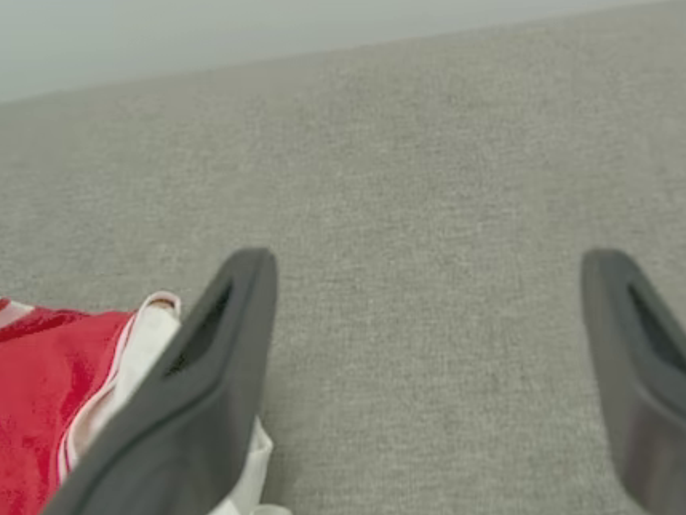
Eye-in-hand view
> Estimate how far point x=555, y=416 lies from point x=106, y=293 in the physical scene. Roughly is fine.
approx 20 centimetres
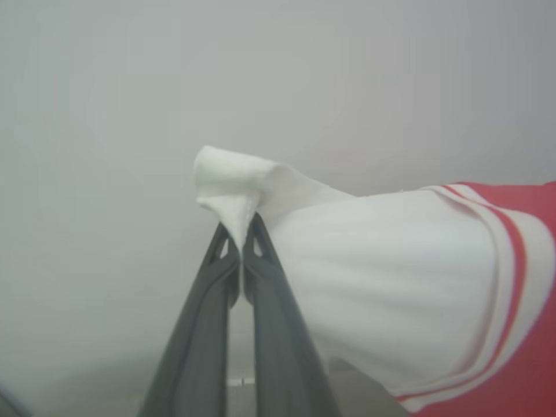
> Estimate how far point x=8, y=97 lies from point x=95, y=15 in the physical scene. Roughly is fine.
approx 14 centimetres
